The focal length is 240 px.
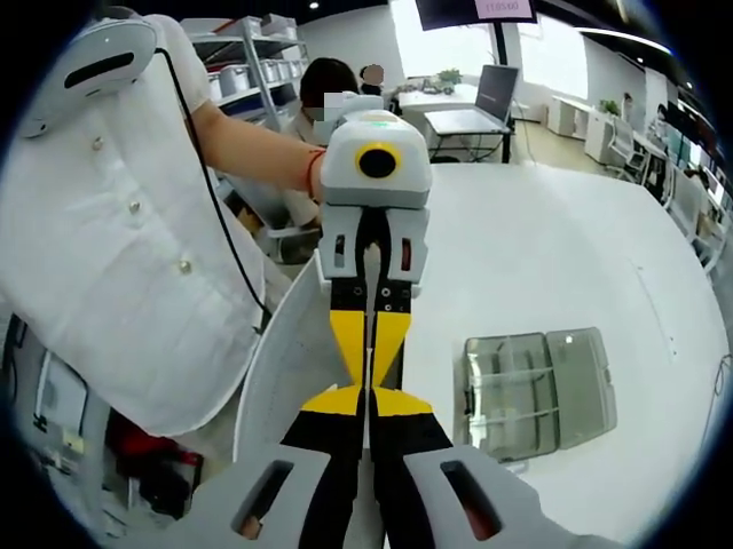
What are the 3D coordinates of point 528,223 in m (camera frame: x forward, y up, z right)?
(0.445, 0.125, 0.358)

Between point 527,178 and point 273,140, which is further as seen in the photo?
point 527,178

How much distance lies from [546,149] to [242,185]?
11.835 feet

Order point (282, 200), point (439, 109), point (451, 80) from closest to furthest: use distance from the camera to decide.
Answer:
1. point (282, 200)
2. point (439, 109)
3. point (451, 80)

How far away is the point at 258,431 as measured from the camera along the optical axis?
16.7cm

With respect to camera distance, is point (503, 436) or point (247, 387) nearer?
point (247, 387)

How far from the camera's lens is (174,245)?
17.8cm

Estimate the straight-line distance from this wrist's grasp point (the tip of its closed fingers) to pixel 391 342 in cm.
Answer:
2.9

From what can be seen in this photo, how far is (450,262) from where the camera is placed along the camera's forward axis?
0.42m

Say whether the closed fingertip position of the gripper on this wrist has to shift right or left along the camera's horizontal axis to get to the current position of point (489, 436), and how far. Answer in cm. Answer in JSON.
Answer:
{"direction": "right", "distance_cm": 14.5}

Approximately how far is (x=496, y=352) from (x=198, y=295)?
0.37 meters

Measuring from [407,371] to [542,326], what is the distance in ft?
0.73

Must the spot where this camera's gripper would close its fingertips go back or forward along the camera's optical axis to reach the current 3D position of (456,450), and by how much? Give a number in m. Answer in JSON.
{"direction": "back", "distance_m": 0.071}

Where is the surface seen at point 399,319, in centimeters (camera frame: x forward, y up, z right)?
(14.0, -2.3, 1.8)

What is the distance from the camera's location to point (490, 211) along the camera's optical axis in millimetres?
494

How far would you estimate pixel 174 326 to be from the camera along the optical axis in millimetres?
170

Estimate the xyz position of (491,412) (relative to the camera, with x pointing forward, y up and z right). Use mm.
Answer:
(243, -167, 156)

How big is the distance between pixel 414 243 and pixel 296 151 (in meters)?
0.20

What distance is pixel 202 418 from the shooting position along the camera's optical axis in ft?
0.64

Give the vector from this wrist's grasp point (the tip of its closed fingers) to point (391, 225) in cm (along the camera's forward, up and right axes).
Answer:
(4.1, 9.9, 1.2)

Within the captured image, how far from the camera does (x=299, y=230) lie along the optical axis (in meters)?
0.89

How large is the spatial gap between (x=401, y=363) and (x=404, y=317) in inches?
8.55

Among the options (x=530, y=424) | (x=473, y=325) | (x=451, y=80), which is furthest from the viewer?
(x=451, y=80)

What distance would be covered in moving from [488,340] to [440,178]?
51.2cm

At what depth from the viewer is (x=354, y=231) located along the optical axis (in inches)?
6.43

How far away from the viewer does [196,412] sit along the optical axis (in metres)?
0.19

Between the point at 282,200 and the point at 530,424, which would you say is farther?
the point at 282,200
